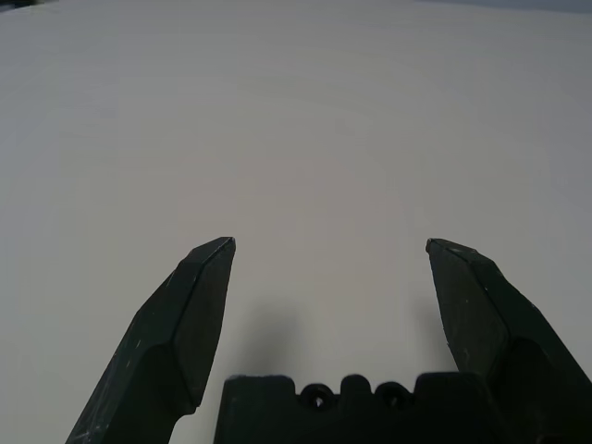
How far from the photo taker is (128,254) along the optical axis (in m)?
0.192

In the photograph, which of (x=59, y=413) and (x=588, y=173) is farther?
(x=588, y=173)

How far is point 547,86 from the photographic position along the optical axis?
15.93 inches

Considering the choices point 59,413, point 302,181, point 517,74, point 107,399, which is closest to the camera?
point 107,399

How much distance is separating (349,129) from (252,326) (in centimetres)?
21.0

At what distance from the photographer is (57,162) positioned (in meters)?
0.264

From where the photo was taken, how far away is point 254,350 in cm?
15.2

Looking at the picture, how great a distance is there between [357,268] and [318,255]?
0.022m

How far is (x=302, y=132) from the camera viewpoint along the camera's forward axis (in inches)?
12.11

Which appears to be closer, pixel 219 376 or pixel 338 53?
pixel 219 376

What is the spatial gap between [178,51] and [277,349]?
458 millimetres

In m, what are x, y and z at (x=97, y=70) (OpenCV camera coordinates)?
(-0.225, -0.176, 0.421)

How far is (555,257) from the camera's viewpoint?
0.198 meters

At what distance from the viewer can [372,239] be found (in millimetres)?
207

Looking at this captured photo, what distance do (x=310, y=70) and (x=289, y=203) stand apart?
0.868ft

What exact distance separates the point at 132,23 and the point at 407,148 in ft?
1.801

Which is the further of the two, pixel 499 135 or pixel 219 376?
pixel 499 135

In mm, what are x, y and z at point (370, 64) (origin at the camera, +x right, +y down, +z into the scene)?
(100, -197, 454)

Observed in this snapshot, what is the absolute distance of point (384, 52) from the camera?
1.618ft

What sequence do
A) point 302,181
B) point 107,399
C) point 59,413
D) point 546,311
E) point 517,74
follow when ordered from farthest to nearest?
point 517,74 → point 302,181 → point 546,311 → point 59,413 → point 107,399

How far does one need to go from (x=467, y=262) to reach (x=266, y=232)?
0.128 meters

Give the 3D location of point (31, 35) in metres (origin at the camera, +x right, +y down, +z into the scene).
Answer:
(-0.382, -0.274, 0.533)

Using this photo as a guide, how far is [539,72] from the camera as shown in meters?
0.439
